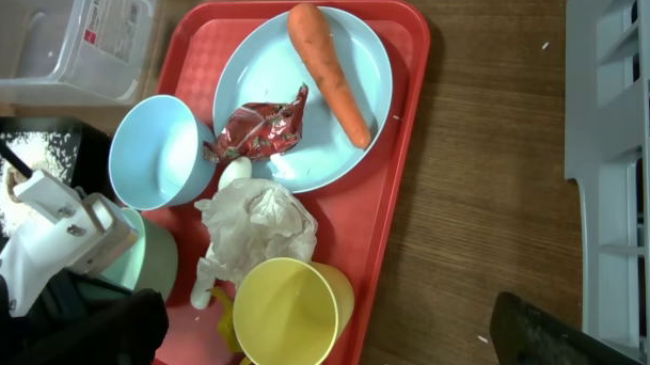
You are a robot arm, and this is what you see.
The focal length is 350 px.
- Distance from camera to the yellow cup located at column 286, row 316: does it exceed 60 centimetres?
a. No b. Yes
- a.
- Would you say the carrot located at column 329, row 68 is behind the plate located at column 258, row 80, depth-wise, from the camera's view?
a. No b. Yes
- a.
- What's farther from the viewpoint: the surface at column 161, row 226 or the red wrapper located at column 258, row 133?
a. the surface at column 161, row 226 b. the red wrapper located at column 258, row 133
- a.
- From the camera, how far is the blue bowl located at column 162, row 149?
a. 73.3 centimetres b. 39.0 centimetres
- b.
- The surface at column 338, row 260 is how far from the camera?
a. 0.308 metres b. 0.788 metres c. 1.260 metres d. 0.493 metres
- a.
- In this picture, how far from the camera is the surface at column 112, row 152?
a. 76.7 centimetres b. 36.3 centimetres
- b.
